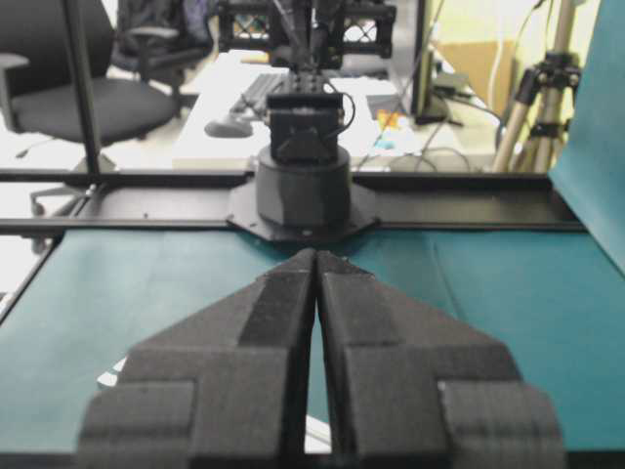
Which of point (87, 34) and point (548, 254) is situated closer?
point (548, 254)

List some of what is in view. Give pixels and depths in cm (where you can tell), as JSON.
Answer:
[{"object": "white desk", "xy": [229, 108], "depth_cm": 141.4}, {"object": "black office chair", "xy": [98, 93]}, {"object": "tripod", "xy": [547, 98], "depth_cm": 111.6}]

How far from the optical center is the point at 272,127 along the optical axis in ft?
2.599

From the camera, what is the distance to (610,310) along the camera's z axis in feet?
2.269

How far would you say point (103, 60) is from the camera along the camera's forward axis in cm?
248.3

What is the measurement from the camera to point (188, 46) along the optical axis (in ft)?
11.083

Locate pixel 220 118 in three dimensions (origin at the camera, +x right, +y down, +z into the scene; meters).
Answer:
(-0.189, -0.269, 1.359)

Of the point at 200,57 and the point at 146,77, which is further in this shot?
the point at 200,57

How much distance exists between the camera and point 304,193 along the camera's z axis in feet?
2.601

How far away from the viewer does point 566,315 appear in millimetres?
683

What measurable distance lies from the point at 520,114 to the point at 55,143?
71.87 inches

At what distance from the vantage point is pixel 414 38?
3.934ft

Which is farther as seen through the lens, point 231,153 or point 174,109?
point 174,109

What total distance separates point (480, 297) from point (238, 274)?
0.911 ft

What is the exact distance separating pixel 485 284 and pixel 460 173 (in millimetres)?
307

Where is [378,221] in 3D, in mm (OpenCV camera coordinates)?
(92, -31, 840)

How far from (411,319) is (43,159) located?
2387 mm

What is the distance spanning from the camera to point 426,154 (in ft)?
4.049
